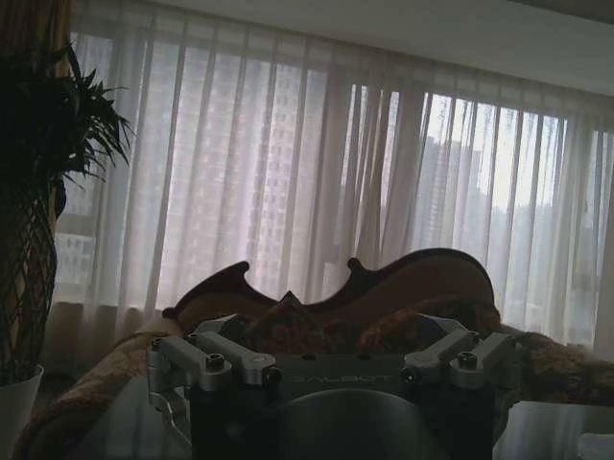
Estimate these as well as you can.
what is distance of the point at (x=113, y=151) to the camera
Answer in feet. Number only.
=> 7.4
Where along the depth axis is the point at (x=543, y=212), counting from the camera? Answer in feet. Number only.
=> 9.0
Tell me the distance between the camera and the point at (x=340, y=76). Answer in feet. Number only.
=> 8.1
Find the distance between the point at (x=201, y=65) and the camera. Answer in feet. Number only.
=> 7.7
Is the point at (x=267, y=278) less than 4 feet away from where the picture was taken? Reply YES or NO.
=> NO
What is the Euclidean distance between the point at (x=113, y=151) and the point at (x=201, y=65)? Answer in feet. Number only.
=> 2.5
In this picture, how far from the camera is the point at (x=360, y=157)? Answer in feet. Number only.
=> 8.2
